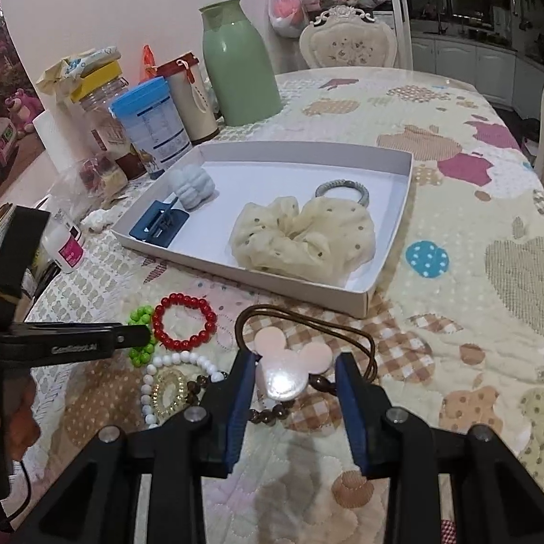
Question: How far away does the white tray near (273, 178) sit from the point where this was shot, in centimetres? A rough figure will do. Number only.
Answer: 36

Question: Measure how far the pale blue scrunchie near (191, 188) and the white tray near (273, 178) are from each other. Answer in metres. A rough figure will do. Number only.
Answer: 0.11

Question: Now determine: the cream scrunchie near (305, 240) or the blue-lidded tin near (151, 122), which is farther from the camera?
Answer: blue-lidded tin

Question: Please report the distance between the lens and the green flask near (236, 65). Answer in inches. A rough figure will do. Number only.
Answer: 17

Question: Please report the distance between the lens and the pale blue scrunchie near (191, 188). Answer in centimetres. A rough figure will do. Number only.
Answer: 34

